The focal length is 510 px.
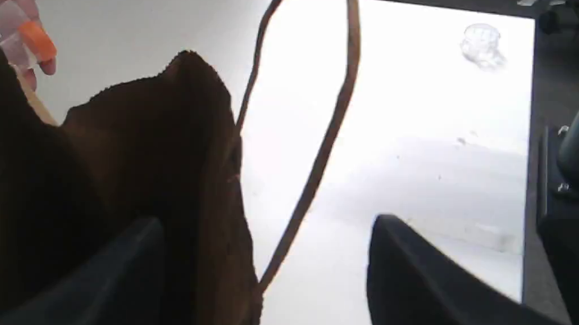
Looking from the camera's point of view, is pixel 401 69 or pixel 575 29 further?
pixel 575 29

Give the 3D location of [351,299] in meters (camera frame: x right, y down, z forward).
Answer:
(0.050, 0.112, 0.433)

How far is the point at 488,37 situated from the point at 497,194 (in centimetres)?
23.1

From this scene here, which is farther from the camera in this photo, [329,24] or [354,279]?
[329,24]

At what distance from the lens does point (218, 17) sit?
2.277 feet

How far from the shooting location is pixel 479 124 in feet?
1.794

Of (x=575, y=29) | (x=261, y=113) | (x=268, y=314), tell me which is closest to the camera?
(x=268, y=314)

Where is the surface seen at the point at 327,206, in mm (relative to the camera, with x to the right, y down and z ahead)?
(35, 42, 491)

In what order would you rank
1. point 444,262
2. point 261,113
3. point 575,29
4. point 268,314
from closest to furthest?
point 444,262 → point 268,314 → point 261,113 → point 575,29

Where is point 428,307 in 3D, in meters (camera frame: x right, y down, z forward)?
(0.023, 0.024, 0.088)

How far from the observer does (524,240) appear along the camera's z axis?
46.2cm

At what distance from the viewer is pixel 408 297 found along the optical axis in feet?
0.319

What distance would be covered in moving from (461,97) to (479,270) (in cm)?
20.8

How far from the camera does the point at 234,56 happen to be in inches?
25.12

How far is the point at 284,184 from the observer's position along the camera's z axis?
20.04 inches

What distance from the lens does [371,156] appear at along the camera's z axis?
1.726ft

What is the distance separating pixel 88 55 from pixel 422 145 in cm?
43.6

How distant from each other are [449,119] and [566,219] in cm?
15.2

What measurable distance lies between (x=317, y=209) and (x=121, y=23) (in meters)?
0.411

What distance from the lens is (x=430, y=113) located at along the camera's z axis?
22.02 inches

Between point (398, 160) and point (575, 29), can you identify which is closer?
point (398, 160)

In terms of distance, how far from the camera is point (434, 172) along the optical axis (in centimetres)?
51.0
